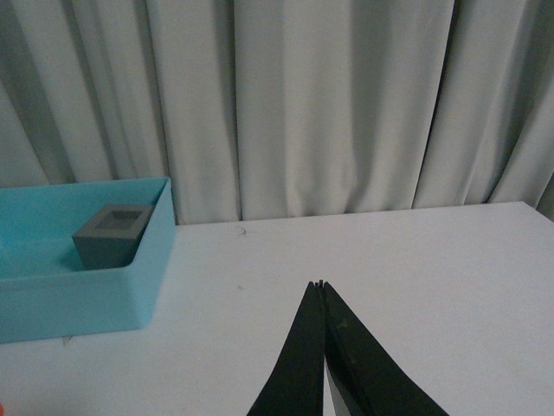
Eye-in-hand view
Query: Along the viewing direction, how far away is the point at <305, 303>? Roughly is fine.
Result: 0.09 m
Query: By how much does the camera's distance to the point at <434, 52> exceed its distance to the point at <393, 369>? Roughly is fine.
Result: 0.43 m
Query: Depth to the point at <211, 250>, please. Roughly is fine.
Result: 0.56 m
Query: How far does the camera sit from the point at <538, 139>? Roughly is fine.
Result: 0.59 m
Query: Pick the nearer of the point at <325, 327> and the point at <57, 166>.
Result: the point at <325, 327>
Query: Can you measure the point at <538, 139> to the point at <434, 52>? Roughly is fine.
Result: 0.26 m
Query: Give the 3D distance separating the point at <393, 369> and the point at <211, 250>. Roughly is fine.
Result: 0.51 m
